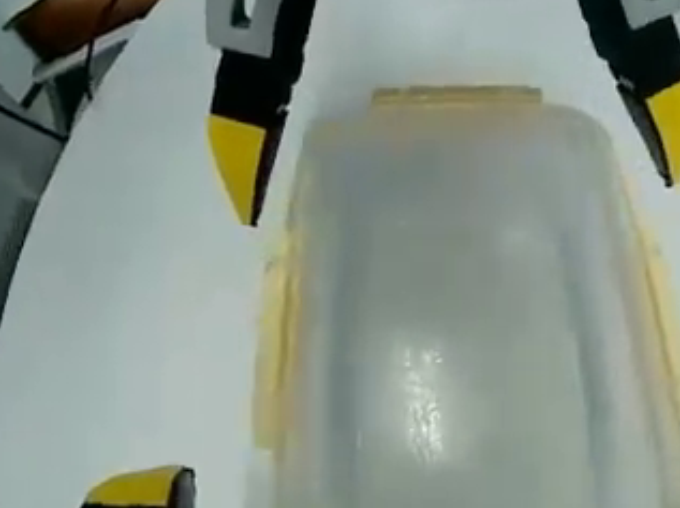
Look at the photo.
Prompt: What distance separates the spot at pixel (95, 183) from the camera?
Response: 279 millimetres

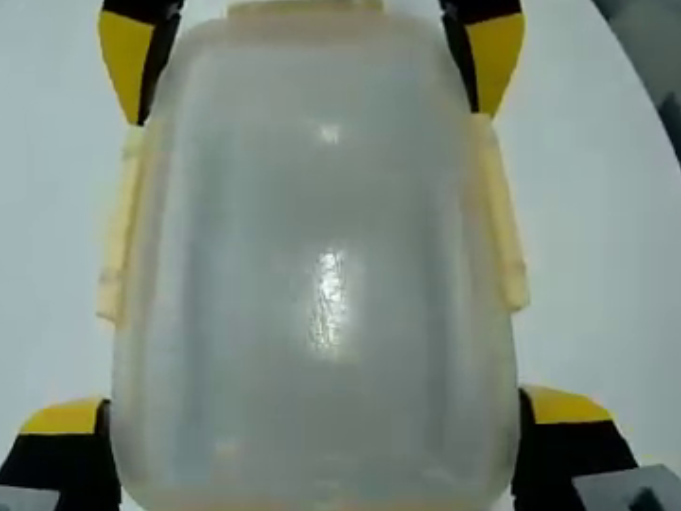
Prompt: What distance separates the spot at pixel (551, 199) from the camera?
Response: 192 millimetres

